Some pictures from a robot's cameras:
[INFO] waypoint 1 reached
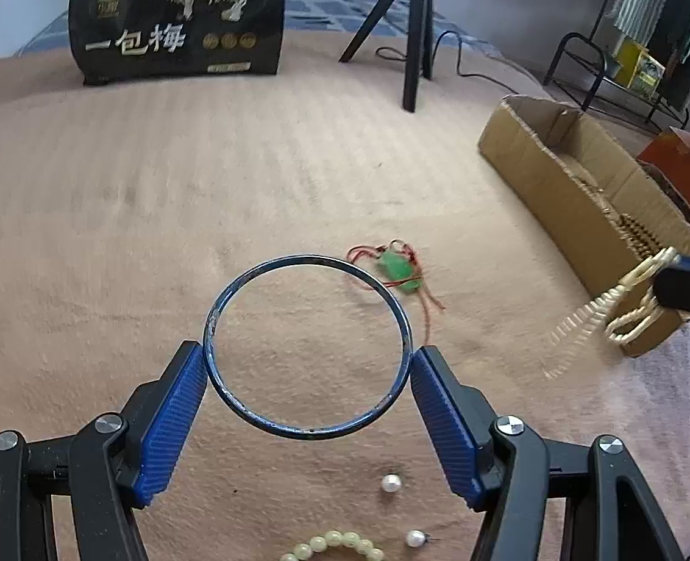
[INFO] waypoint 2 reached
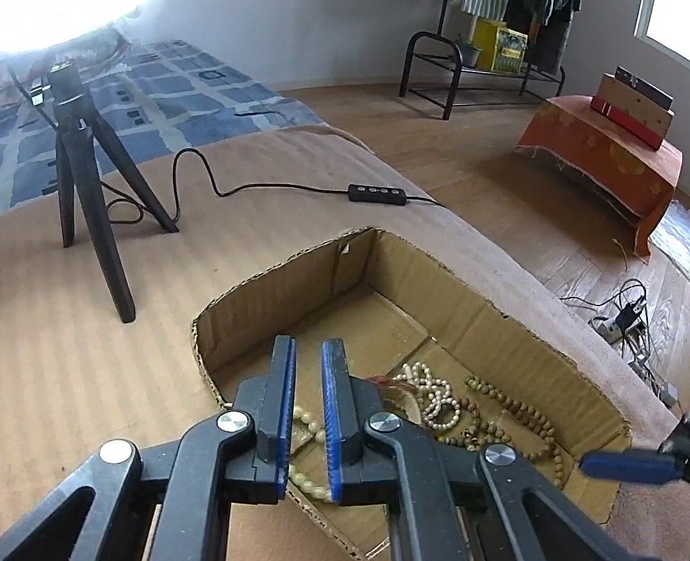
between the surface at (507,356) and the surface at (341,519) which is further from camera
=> Comparing the surface at (341,519) and the surface at (507,356), the more distant object is the surface at (507,356).
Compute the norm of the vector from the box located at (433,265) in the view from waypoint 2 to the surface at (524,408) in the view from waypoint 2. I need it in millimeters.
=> From the box located at (433,265) in the view from waypoint 2 to the surface at (524,408) in the view from waypoint 2 it is 125 mm.
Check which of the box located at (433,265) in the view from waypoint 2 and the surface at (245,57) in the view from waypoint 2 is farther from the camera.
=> In terms of distance to the camera, between the box located at (433,265) in the view from waypoint 2 and the surface at (245,57) in the view from waypoint 2 the larger belongs to the surface at (245,57) in the view from waypoint 2.
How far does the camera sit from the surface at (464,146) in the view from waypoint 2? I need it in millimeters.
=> Judging by eye, the surface at (464,146) in the view from waypoint 2 is 1449 mm from the camera.
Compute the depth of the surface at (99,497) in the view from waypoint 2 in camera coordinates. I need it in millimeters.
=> Relative to the camera, the surface at (99,497) in the view from waypoint 2 sits at a depth of 51 mm.
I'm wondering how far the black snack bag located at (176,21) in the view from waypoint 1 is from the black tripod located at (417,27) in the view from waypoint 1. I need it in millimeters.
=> Between the black tripod located at (417,27) in the view from waypoint 1 and the black snack bag located at (176,21) in the view from waypoint 1, the distance is 258 mm.
